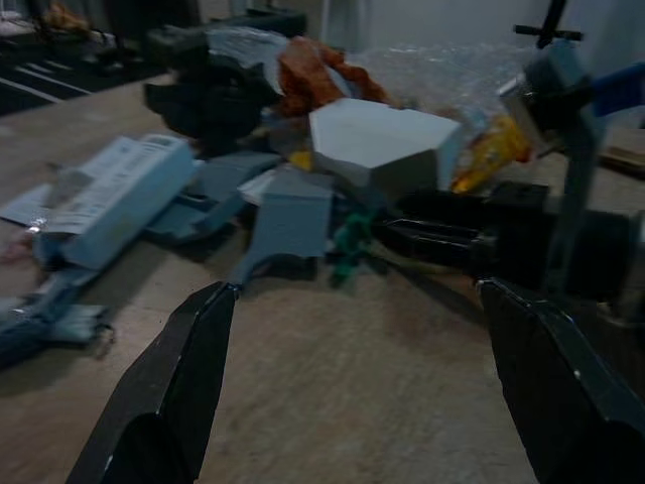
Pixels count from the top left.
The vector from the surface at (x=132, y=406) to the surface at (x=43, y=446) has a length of 134 mm.
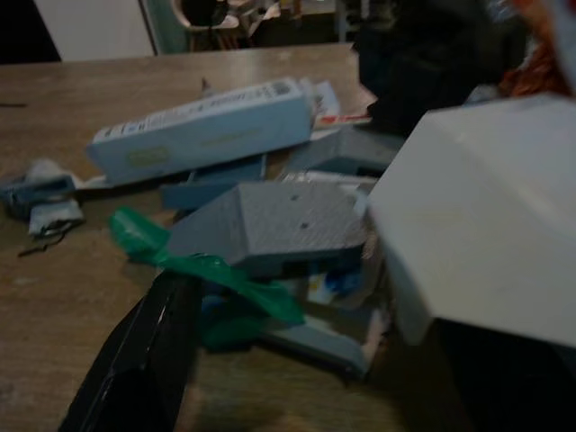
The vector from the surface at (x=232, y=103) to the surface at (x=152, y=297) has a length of 149 mm.
